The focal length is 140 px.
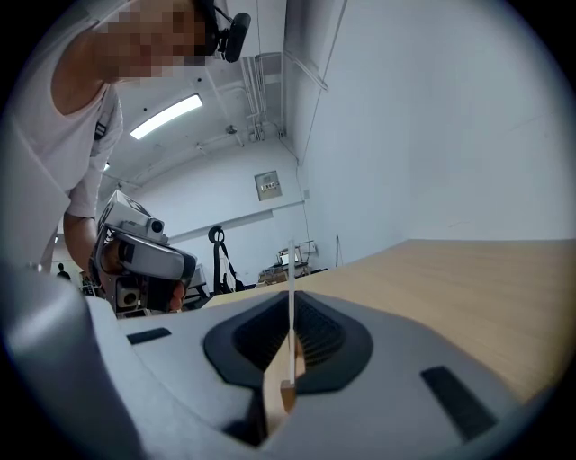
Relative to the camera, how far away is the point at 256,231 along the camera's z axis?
2.52 meters

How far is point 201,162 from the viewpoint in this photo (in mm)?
2431

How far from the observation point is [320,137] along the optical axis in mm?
1268

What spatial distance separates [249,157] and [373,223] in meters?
2.53

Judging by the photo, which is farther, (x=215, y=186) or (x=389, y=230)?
(x=215, y=186)

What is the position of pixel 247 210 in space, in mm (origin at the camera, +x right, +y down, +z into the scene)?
(-807, -317, 2461)

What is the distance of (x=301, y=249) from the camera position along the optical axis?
245.7cm

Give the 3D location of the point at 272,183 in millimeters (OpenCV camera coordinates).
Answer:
(-341, -833, 2493)

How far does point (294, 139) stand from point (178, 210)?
2.75 m

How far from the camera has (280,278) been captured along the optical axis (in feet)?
7.13

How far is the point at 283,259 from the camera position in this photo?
215.3cm

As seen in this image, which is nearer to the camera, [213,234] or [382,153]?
[382,153]

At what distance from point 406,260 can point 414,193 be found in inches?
13.14

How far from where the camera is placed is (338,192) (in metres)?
1.27

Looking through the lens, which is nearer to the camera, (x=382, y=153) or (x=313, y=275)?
(x=313, y=275)

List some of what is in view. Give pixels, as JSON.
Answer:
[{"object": "card", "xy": [291, 288]}]

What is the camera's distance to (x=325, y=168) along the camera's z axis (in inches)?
55.39

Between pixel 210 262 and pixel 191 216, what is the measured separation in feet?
3.32
